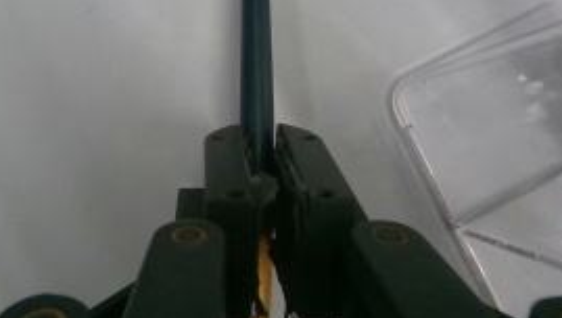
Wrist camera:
Of the point at (372, 275) and the pencil at pixel (255, 19), the one nearer the lens is the point at (372, 275).
Looking through the camera, the point at (356, 262) is about 0.073 m away.
The z-distance from the camera to the point at (291, 67) is 0.125 m.
The Euclidean distance from the pencil at pixel (255, 19) to the point at (159, 63) measures 0.029 m.
